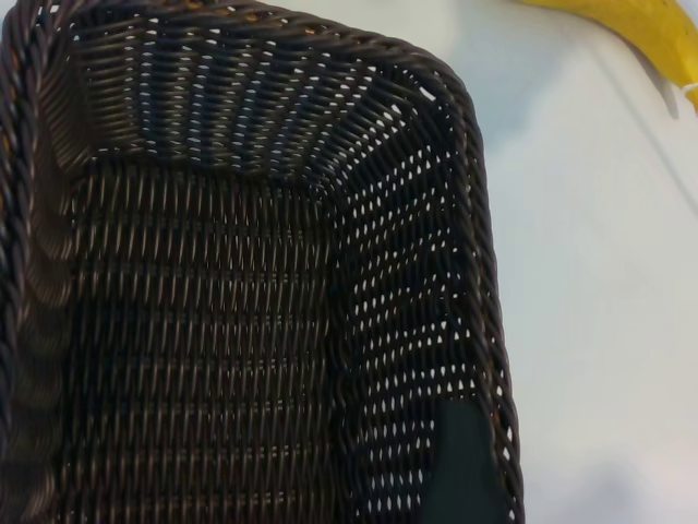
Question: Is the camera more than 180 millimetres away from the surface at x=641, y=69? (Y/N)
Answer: Y

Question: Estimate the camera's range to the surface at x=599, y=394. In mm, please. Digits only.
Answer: 301

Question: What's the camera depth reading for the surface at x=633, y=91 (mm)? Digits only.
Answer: 364

